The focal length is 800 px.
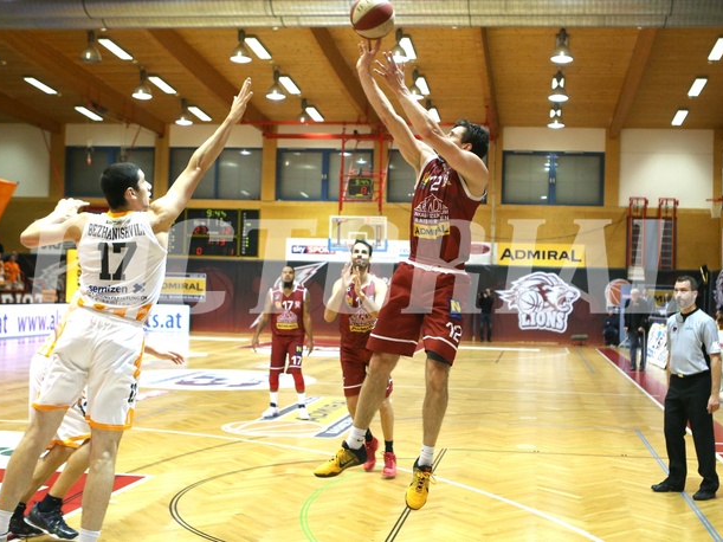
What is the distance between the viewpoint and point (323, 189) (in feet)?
93.9

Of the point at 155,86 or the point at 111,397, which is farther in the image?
the point at 155,86

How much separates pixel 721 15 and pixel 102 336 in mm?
13255

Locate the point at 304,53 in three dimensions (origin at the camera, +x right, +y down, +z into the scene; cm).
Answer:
(-155, -591, 2174)

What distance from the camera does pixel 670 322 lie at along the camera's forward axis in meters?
7.54

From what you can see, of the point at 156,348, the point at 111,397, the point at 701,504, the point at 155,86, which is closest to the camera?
the point at 111,397

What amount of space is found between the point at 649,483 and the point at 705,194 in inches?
854

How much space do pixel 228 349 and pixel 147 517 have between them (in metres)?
15.7

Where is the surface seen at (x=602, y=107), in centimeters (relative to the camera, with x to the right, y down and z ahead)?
(769, -522, 2542)

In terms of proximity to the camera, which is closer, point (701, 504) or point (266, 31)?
point (701, 504)

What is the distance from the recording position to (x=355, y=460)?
16.4 feet

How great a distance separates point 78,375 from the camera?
4.48 m

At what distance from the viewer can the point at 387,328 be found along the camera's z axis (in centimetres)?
502

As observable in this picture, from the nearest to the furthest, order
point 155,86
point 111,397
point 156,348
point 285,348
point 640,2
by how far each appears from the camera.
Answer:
point 111,397 < point 156,348 < point 285,348 < point 640,2 < point 155,86

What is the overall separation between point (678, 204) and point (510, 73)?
26.6 ft

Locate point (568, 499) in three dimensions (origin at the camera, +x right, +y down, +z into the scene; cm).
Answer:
(174, 192, 669)

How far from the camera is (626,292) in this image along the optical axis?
86.2 feet

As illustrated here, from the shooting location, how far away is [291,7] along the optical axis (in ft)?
49.9

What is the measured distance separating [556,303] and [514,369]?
9.46m

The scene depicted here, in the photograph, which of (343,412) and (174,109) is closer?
(343,412)

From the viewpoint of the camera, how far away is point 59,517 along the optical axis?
17.4 feet

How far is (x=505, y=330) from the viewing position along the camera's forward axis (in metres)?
27.4

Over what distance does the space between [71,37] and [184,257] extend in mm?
9599
